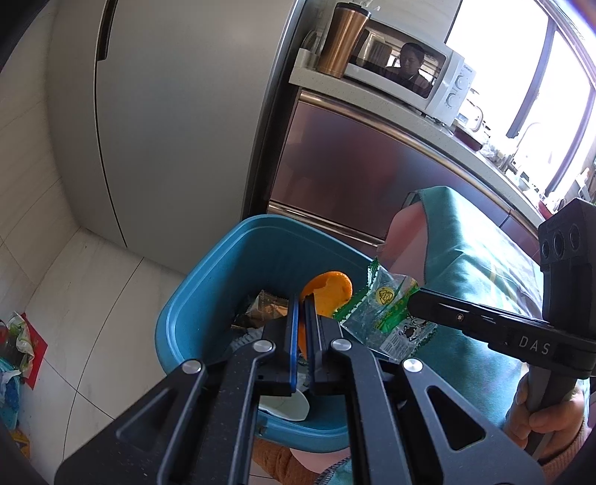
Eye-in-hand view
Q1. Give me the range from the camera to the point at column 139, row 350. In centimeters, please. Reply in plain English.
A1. Maybe 60.3 centimeters.

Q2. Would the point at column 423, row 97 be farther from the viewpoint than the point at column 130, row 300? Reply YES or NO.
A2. NO.

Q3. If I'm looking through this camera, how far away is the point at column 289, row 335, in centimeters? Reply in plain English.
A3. The depth is 8.6 centimeters.

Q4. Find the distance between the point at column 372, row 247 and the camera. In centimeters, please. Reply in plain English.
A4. Close to 68.1 centimeters.

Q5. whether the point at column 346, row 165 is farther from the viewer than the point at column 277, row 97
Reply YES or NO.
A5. YES.

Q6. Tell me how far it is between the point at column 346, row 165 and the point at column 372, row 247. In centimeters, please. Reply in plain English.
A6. My estimate is 27.5 centimeters.

